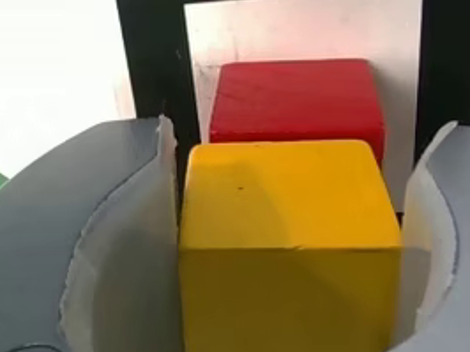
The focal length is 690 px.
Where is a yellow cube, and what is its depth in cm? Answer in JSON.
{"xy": [290, 244], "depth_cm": 12.0}
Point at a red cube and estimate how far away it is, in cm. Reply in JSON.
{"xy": [271, 99], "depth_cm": 16.9}
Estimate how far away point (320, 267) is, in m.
0.12
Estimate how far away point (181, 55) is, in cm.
19.1
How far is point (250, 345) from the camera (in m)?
0.13
